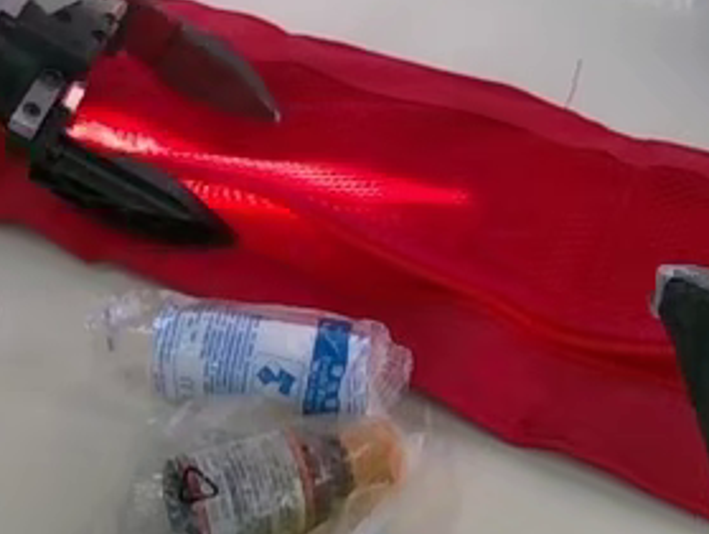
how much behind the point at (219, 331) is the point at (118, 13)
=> about 2.9 inches
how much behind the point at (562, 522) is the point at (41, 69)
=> about 2.2 inches
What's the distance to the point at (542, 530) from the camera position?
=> about 10.7 inches
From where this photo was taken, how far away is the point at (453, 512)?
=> about 10.8 inches
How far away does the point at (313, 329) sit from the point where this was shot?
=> about 11.4 inches
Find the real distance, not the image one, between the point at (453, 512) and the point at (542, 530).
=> about 0.9 inches
